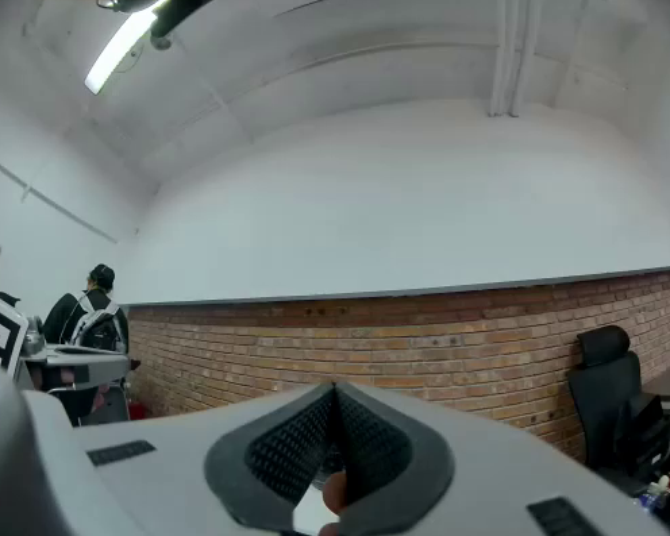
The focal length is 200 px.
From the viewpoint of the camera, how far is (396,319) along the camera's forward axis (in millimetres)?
948

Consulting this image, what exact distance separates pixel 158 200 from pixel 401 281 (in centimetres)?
303.3

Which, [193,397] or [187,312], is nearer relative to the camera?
[193,397]

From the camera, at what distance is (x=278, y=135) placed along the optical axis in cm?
174.2

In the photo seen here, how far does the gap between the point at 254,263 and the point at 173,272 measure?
2.830ft

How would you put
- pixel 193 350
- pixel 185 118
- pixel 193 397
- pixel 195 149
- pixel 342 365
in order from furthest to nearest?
pixel 195 149, pixel 185 118, pixel 193 350, pixel 193 397, pixel 342 365

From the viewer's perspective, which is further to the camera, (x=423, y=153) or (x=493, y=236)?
(x=423, y=153)

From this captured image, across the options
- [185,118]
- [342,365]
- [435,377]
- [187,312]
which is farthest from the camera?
[185,118]

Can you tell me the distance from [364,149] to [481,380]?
59.73 inches

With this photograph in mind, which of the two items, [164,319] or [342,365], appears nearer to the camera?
[342,365]

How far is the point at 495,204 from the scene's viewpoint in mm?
892

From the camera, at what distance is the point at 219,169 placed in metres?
1.829

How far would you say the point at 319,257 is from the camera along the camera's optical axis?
1.044 metres

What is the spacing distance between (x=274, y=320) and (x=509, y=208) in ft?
4.686

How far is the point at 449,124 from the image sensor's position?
122.8 centimetres

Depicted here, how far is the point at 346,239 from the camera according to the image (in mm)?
1042

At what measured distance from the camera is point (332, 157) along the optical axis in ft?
4.477

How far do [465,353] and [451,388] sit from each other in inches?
6.73

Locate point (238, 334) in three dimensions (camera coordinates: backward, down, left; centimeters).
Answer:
(-116.9, 40.7, 60.6)

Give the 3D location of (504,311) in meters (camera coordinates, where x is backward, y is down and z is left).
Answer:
(-0.805, 0.195, -0.819)

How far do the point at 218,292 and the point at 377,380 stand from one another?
1041 millimetres

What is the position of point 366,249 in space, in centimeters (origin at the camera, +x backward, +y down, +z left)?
(-98.7, -9.3, -15.4)

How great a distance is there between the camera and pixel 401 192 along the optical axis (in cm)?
107.4
